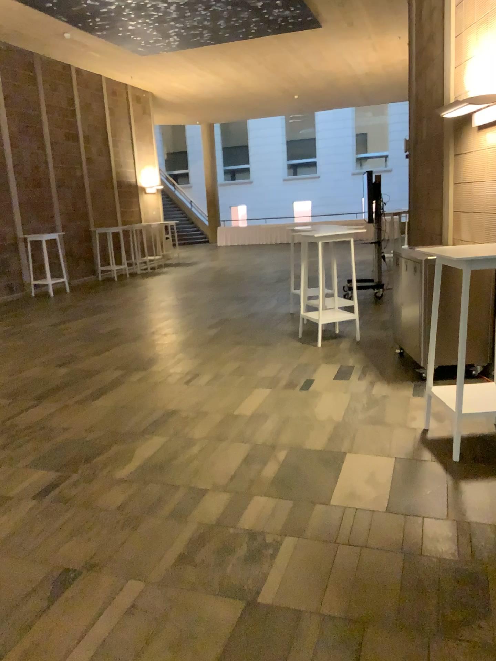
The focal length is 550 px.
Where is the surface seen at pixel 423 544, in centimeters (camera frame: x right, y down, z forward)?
(78, 98, 244)

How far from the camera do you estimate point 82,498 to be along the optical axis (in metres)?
3.00

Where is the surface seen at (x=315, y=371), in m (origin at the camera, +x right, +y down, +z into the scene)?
(0.61, 0.43, 4.91)

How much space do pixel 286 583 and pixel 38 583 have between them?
40.8 inches

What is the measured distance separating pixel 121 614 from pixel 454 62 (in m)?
4.77

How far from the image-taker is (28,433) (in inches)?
154

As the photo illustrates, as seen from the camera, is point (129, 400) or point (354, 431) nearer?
point (354, 431)

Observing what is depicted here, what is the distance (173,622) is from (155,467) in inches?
50.8

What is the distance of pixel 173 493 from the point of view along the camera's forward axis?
9.81 ft

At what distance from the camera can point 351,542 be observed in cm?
248

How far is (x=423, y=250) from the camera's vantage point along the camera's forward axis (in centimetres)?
332

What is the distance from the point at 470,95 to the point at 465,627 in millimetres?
4117

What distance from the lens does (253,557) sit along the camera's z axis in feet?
7.90

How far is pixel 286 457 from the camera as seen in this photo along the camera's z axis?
333 centimetres

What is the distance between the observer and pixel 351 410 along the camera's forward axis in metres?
4.00

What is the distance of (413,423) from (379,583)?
1.66 metres

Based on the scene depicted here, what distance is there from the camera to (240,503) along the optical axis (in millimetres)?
2846

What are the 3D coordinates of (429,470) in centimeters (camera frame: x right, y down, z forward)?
(101, 81, 307)

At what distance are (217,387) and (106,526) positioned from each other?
2.04 m
